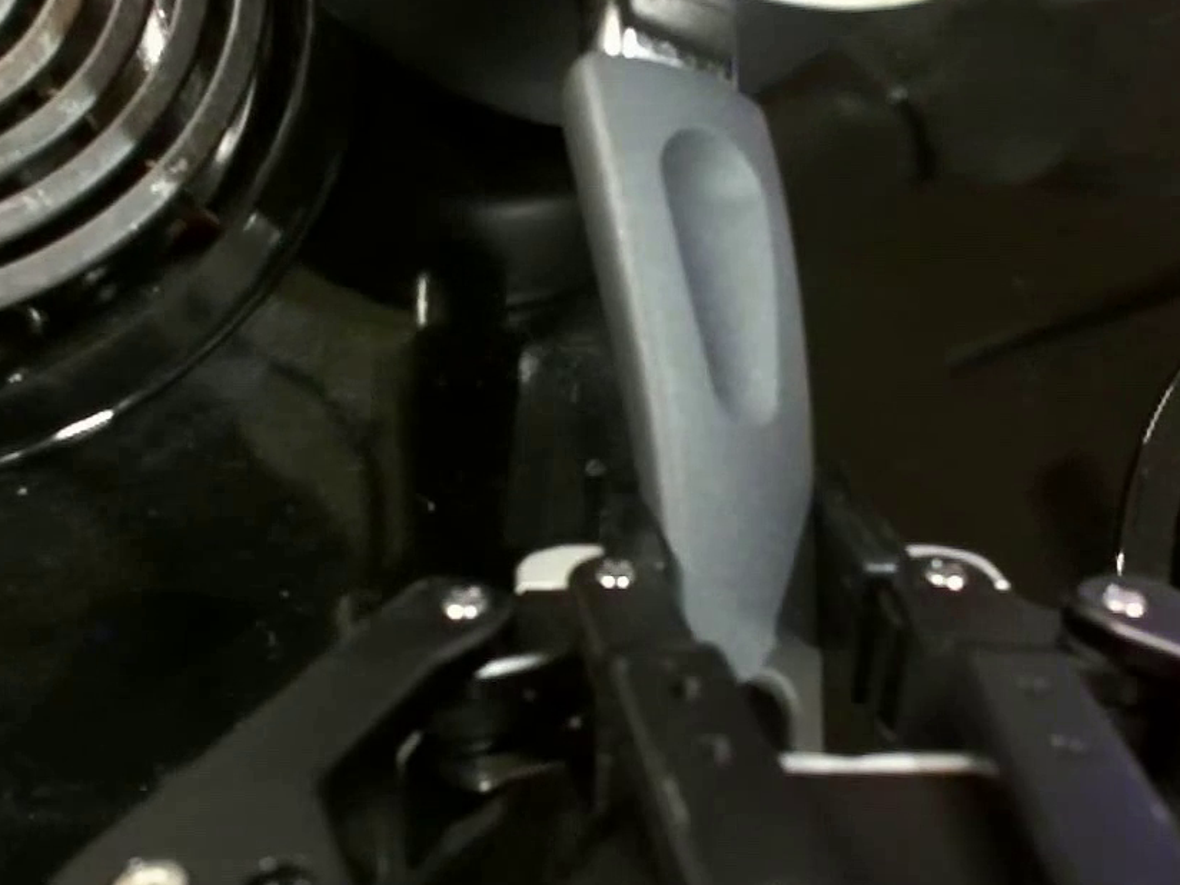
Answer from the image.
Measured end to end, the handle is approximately 8.9 cm.
